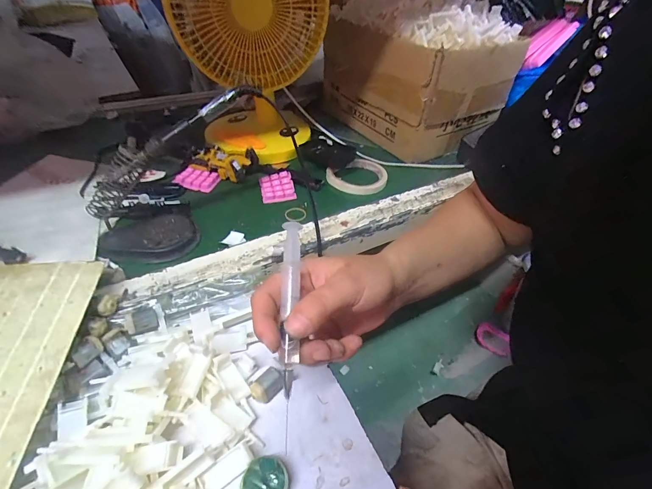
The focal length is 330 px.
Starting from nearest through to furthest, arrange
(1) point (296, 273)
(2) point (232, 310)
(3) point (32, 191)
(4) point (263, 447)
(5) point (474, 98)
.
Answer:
(1) point (296, 273) < (4) point (263, 447) < (2) point (232, 310) < (3) point (32, 191) < (5) point (474, 98)

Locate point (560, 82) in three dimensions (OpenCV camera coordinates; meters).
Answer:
(0.152, -0.105, 0.216)

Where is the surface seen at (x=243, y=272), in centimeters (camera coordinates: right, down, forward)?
(-9.4, 3.2, 37.8)

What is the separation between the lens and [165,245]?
1.332 feet

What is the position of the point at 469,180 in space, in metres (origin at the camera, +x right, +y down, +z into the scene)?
(0.233, -0.105, 0.544)

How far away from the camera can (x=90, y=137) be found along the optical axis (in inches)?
25.46

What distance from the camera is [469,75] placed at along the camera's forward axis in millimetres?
524

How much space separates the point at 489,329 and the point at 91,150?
1222 mm

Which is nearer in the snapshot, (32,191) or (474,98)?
(32,191)

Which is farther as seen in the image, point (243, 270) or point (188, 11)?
point (188, 11)

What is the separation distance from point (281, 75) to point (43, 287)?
42.0cm

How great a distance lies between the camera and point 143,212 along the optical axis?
0.462 m

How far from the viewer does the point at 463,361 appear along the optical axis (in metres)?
1.078

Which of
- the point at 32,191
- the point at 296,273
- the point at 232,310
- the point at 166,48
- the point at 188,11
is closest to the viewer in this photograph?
the point at 296,273

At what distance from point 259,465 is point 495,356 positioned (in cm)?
106.9

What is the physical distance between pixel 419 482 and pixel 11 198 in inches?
25.19

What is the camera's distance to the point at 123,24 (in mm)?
1455

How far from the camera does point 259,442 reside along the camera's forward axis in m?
0.268

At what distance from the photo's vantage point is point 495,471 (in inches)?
12.48

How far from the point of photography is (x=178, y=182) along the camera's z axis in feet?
1.667

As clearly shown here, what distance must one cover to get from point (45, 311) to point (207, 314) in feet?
0.443

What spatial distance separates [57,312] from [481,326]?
3.838 feet

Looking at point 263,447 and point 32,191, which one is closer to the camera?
point 263,447
